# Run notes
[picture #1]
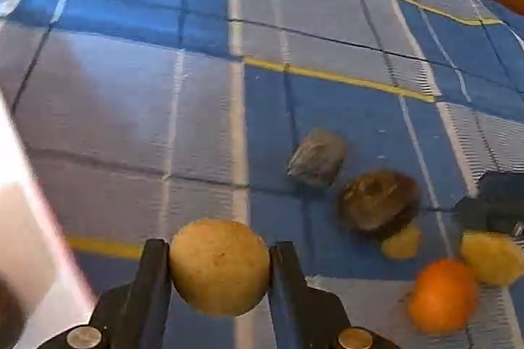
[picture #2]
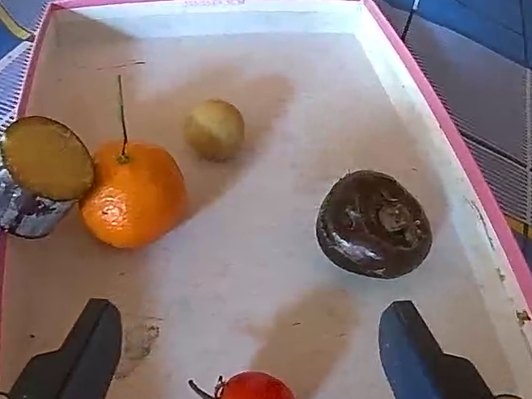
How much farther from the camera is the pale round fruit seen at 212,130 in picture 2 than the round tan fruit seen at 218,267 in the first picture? 10.8cm
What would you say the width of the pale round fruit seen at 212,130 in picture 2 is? 2.6cm
